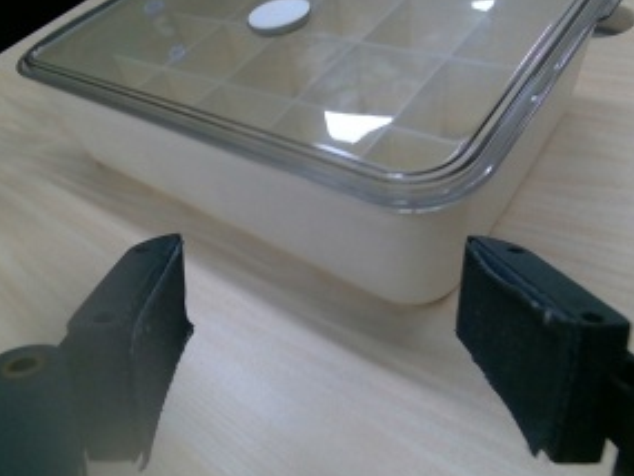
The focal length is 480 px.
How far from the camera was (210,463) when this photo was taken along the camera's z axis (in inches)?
7.56

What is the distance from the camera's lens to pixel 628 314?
0.679 ft

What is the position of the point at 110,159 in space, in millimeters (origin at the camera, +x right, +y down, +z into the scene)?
(-138, -53, 311)

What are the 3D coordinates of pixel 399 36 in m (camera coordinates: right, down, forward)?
(0.054, -0.134, 0.326)

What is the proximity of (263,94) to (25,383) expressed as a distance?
0.233 metres

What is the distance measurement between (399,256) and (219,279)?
0.341ft

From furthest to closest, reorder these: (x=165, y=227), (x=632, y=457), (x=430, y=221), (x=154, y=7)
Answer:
(x=154, y=7) > (x=165, y=227) > (x=430, y=221) > (x=632, y=457)

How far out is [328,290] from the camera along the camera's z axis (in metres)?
0.237

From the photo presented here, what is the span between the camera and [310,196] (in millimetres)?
192

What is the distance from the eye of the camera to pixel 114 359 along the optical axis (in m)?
0.067

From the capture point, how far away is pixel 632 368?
73mm

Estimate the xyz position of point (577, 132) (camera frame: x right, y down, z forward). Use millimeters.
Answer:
(145, -59, 281)

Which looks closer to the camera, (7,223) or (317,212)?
(317,212)

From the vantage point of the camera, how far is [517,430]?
0.602 ft

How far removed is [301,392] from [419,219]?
9.1cm

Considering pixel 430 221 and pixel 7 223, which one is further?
pixel 7 223

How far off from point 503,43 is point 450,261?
169mm

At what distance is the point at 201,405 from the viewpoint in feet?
0.683

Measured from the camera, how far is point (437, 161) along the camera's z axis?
8.89 inches

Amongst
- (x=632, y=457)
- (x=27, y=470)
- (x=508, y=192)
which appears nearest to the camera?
(x=27, y=470)

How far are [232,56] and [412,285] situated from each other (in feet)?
0.742

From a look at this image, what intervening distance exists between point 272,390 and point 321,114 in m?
0.140

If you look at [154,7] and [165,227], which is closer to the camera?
[165,227]
